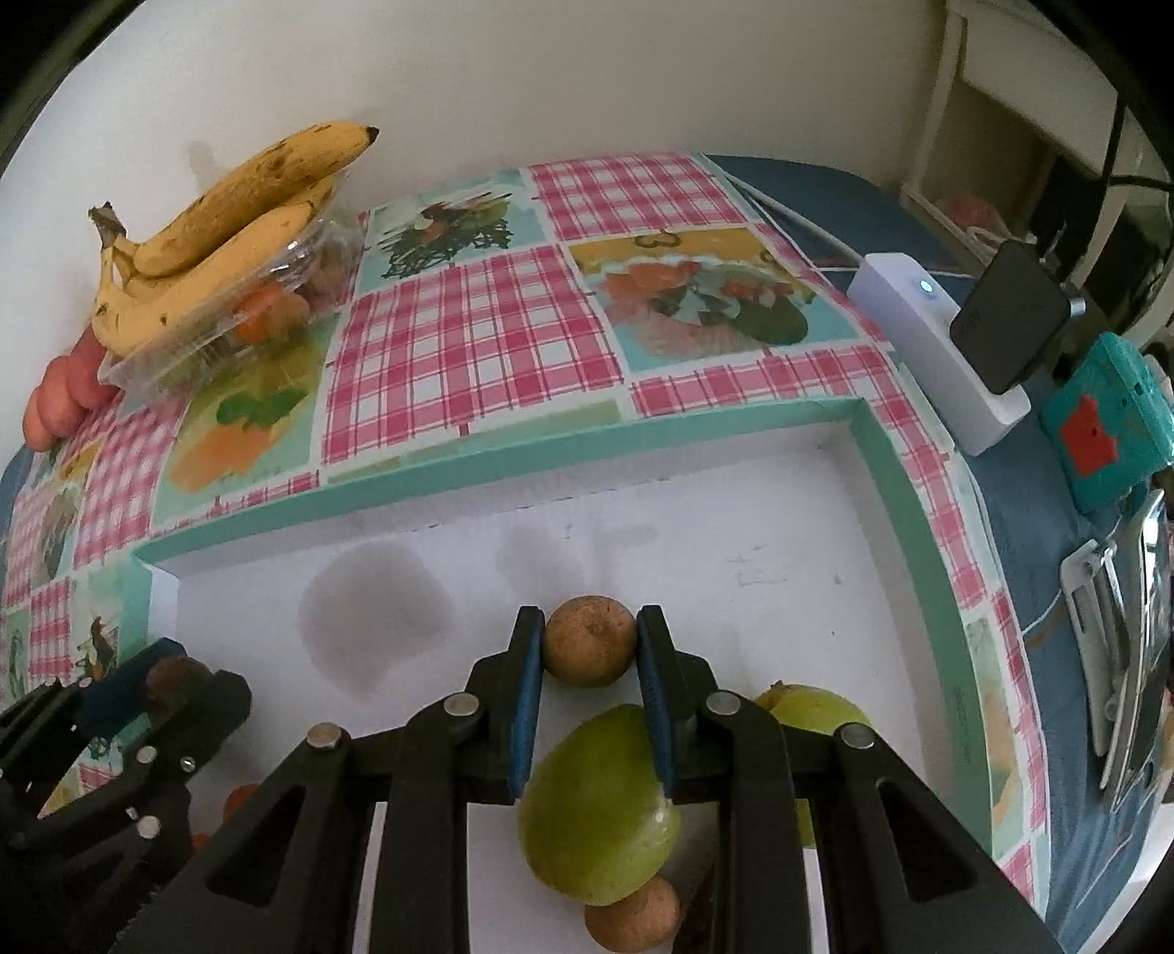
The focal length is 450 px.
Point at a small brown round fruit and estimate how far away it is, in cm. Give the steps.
Location: (588, 641)
Edges: (589, 596), (589, 687)
Size in pixels = 687 − 596 = 91 px
Physical size ≈ 2.4 cm
Distance from the camera = focal length × physical size / size in pixels = 450 × 2.4 / 91 = 11.9 cm
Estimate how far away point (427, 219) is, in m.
0.248
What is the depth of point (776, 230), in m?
0.227
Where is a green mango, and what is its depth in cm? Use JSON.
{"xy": [596, 820], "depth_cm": 8.0}
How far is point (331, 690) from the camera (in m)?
0.123
